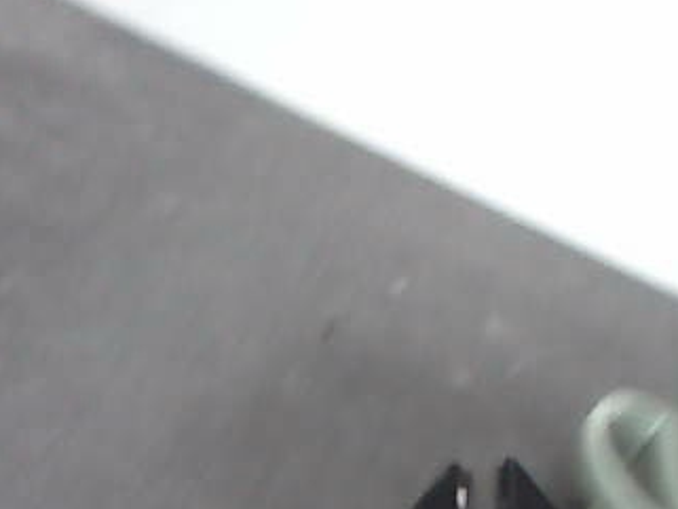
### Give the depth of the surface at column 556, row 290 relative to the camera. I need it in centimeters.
About 68.2 cm.

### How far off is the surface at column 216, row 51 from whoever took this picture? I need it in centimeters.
The camera is 77.4 cm from the surface at column 216, row 51.

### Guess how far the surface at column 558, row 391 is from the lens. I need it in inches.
The depth is 21.6 in.

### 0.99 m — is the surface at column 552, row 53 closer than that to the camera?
Yes

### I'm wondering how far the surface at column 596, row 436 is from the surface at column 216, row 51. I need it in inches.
Roughly 22.4 in.

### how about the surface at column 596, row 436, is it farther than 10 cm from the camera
Yes

